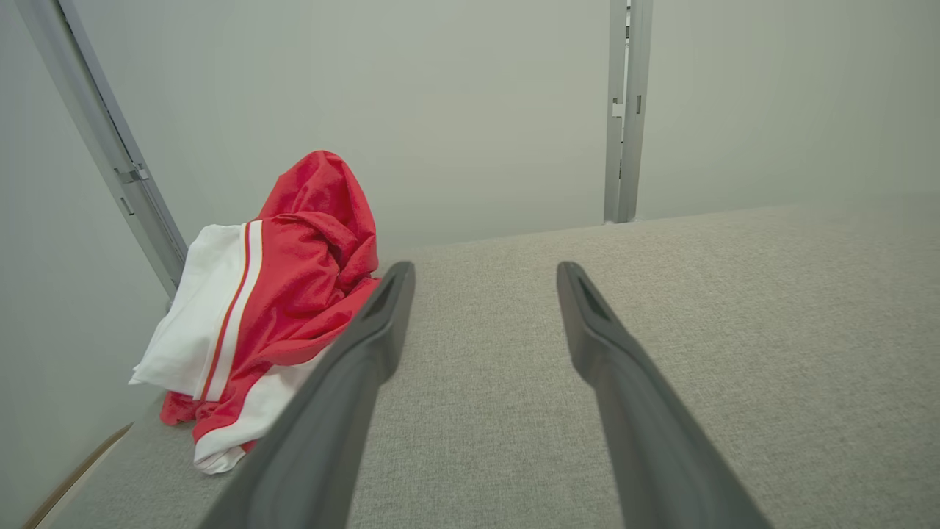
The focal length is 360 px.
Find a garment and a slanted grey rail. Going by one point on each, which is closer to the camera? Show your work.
Garment: pixel (271, 293), depth ~ 27.2 cm
Slanted grey rail: pixel (109, 147), depth ~ 61.2 cm
Comparison: 27.2 < 61.2
Answer: garment
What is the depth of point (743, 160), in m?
0.746
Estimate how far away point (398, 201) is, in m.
0.774
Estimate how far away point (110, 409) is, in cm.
54.8
